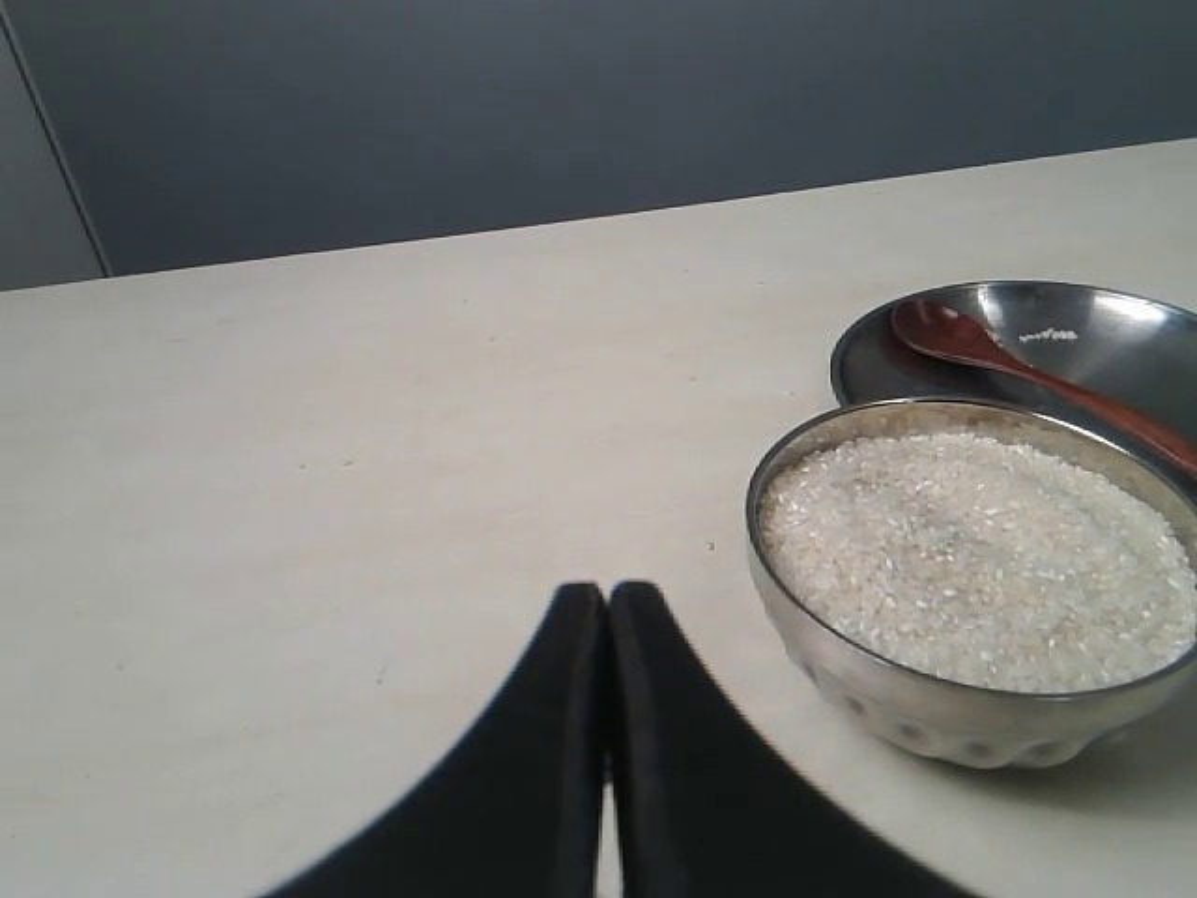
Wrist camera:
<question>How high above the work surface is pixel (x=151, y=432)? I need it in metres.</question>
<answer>0.000 meters</answer>
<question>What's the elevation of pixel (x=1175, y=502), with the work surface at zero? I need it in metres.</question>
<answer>0.060 meters</answer>
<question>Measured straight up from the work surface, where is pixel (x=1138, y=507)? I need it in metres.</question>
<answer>0.055 meters</answer>
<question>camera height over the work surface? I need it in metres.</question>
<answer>0.261 meters</answer>
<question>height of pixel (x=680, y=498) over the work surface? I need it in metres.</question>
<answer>0.000 meters</answer>
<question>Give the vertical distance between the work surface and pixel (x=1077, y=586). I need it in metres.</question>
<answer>0.056 meters</answer>
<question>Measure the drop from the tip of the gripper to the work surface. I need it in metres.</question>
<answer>0.168 meters</answer>
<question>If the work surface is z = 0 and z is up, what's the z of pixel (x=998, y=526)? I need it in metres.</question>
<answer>0.054 meters</answer>
